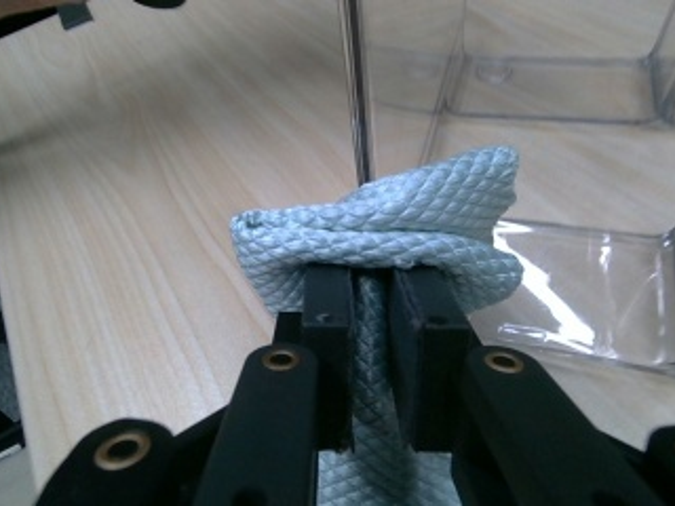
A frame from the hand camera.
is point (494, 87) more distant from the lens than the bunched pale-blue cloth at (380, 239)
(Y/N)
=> Y
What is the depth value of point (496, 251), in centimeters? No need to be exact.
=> 10 centimeters
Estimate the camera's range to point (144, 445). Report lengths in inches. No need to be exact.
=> 2 inches
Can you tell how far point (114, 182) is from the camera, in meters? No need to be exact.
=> 0.21 meters
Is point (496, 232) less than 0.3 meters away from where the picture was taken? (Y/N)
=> Y
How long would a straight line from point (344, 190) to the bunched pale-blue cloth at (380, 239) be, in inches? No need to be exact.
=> 4 inches
